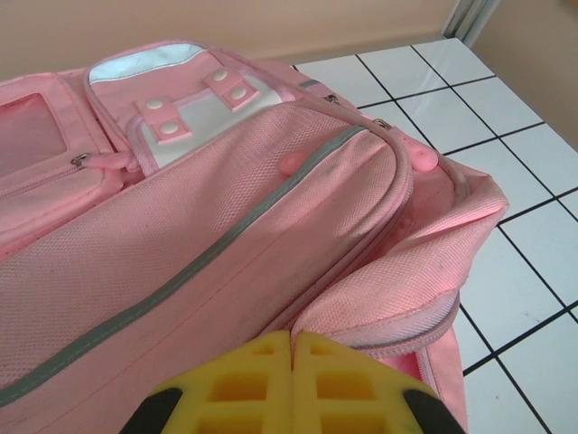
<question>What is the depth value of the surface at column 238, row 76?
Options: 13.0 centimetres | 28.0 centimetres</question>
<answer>28.0 centimetres</answer>
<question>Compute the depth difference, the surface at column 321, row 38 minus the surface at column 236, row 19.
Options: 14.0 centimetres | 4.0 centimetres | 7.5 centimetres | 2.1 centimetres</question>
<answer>7.5 centimetres</answer>
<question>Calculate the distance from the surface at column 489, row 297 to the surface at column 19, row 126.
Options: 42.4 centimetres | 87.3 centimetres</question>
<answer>42.4 centimetres</answer>
